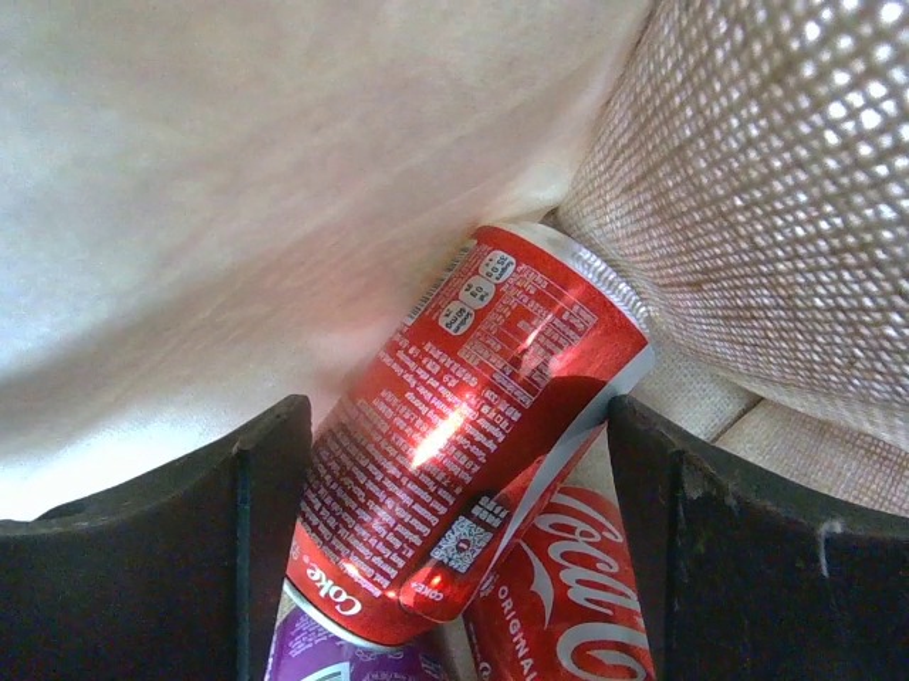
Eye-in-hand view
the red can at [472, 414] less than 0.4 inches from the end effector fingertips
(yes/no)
no

